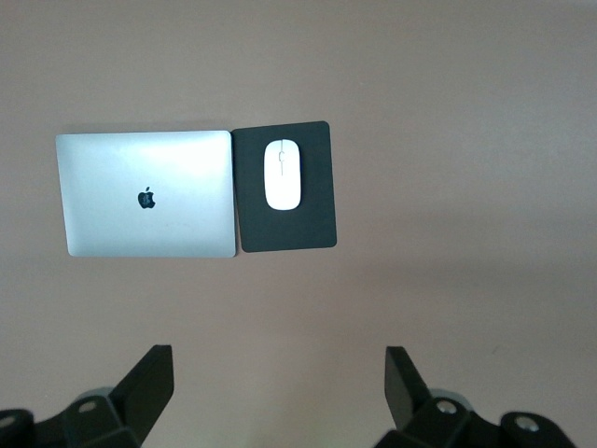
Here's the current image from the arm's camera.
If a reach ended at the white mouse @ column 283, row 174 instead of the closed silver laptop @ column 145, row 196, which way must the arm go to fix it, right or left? left
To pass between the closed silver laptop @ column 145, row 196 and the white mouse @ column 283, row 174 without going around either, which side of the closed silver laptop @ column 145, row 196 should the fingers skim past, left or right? right
